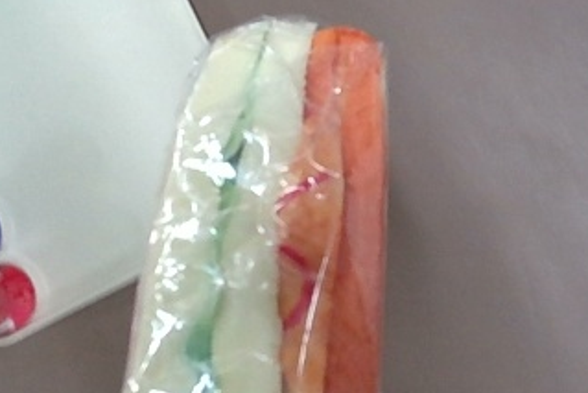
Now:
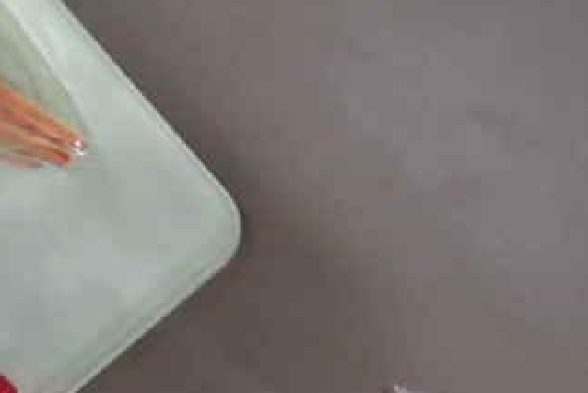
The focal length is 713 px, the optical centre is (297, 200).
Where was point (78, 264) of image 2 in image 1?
[116, 190]
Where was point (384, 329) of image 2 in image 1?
[382, 330]
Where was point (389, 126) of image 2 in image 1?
[437, 130]
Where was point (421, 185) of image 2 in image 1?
[454, 196]
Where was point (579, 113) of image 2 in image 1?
out of view
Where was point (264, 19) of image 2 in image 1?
out of view
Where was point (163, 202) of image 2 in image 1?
hidden
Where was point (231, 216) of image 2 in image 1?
hidden
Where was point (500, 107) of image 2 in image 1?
[555, 138]
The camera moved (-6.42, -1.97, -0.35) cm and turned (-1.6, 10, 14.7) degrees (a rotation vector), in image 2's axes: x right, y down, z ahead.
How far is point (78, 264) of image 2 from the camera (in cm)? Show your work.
In image 1: (116, 190)
Lens distortion: small
Without the rotation = (116, 190) rotated by (1.6, -10, -14.7) degrees = (-22, 235)
Shift in x = -22 - 78 = -100 px
Pixels from centre = -22 - 297 = -319 px
Depth = (focal length * move right - pixels from centre * move ahead) / shift = (713 * (-6.42) - (-319) * (-0.35)) / (-100) = (-4577.46 - 111.65) / (-100) = -4689.11 / (-100) = 46.9 cm
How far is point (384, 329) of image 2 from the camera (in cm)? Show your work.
In image 1: (382, 330)
Lens distortion: small
Without the rotation = (382, 330) rotated by (1.6, -10, -14.7) degrees = (286, 299)
Shift in x = 286 - 384 = -98 px
Pixels from centre = 286 - 297 = -11 px
Depth = (focal length * move right - pixels from centre * move ahead) / shift = (713 * (-6.42) - (-11) * (-0.35)) / (-98) = (-4577.46 - 3.85) / (-98) = -4581.31 / (-98) = 46.7 cm
